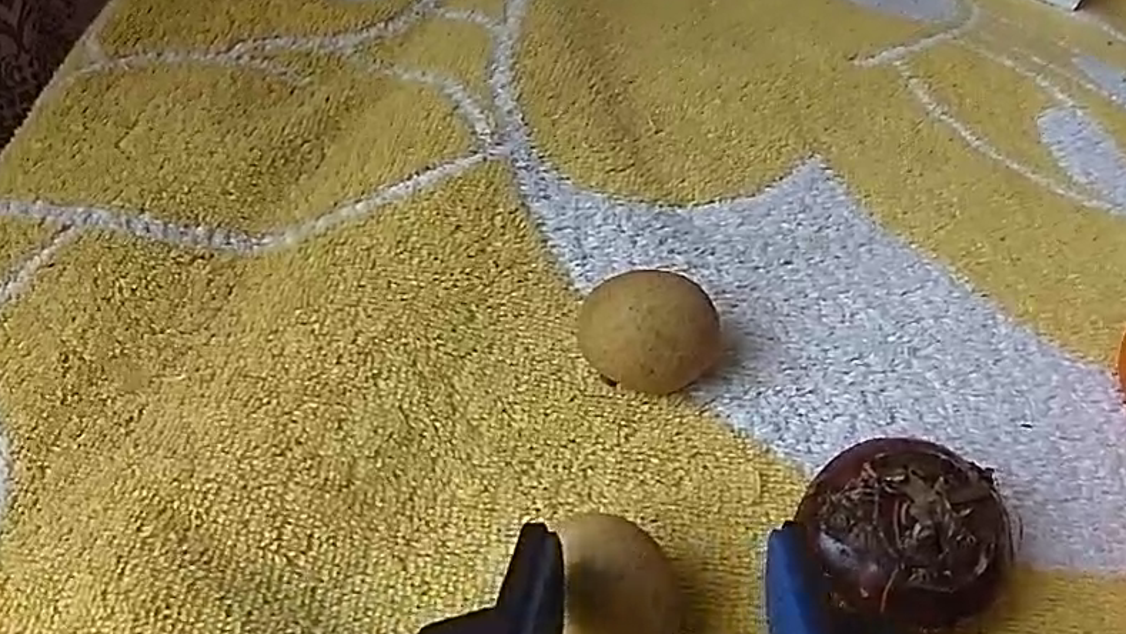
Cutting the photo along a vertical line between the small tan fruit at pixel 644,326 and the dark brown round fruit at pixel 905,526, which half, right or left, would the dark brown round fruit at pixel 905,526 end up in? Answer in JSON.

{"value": "right"}

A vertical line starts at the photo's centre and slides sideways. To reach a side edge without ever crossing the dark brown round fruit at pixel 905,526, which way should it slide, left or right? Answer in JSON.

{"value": "left"}

